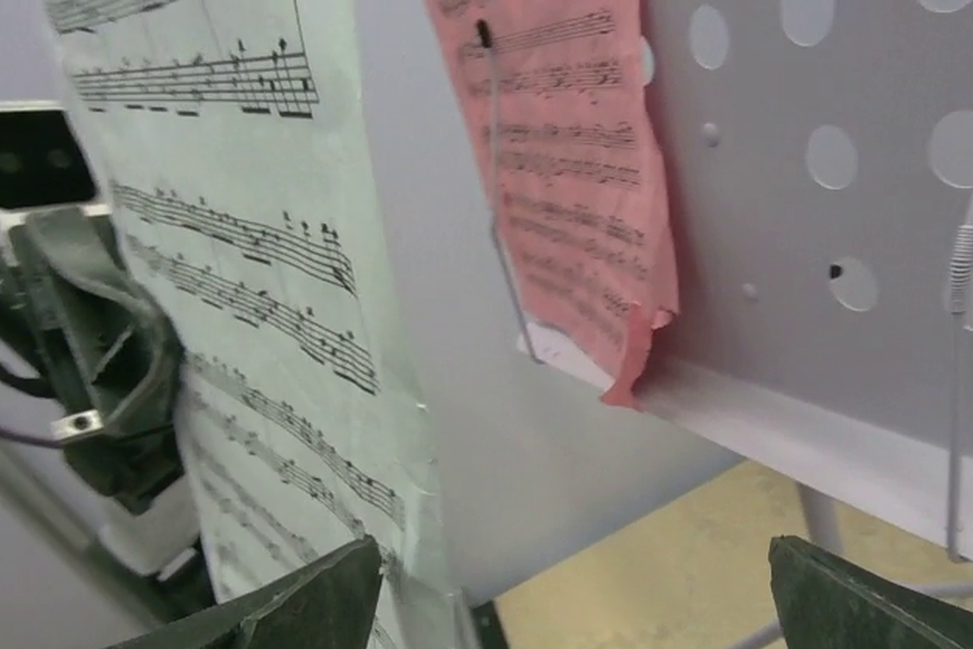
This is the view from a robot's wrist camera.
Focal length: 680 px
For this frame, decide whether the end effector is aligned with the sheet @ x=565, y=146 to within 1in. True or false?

true

